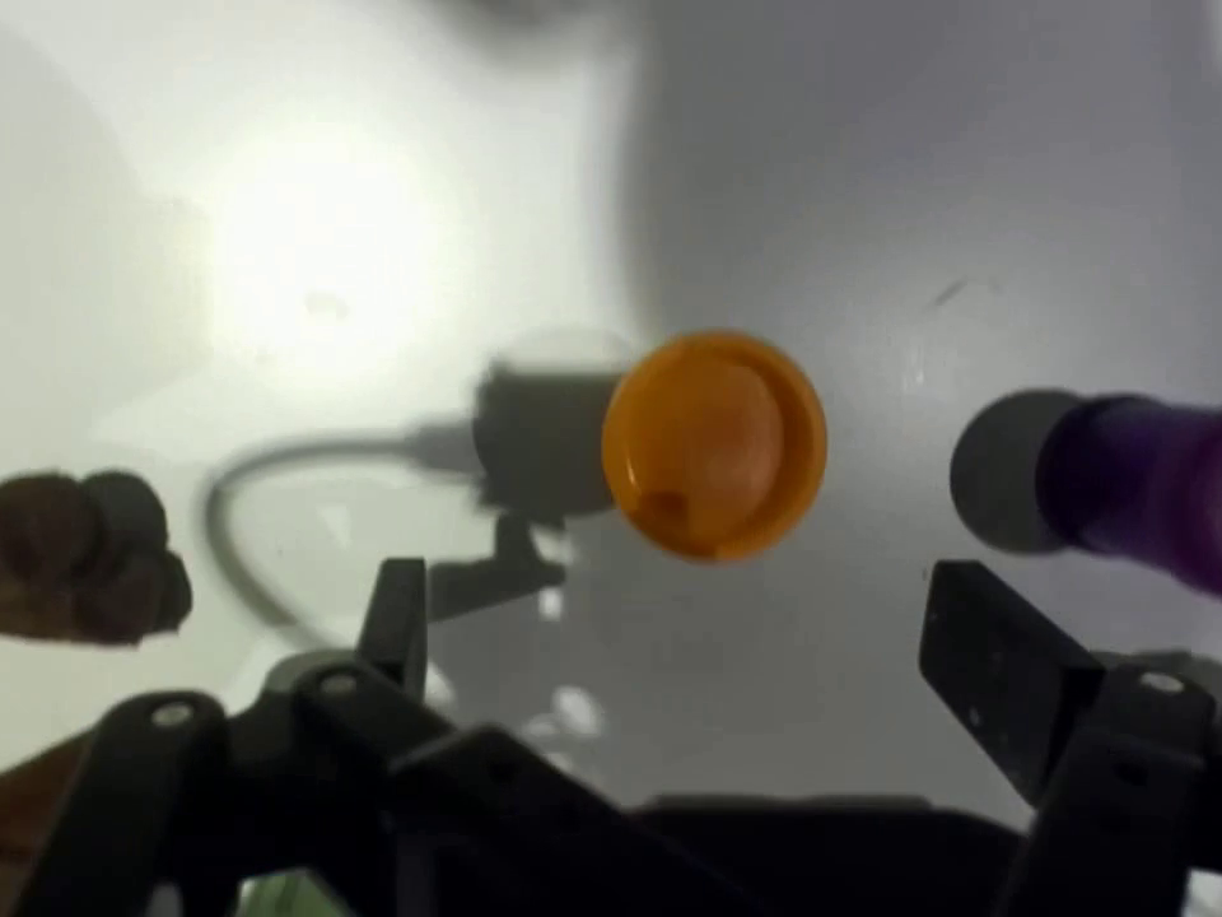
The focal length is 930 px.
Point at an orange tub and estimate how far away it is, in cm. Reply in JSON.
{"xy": [713, 447], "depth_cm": 21.1}
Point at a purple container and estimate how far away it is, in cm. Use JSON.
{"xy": [1198, 496], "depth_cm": 21.4}
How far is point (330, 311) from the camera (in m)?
0.257
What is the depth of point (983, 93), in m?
0.251
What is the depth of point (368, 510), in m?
0.267
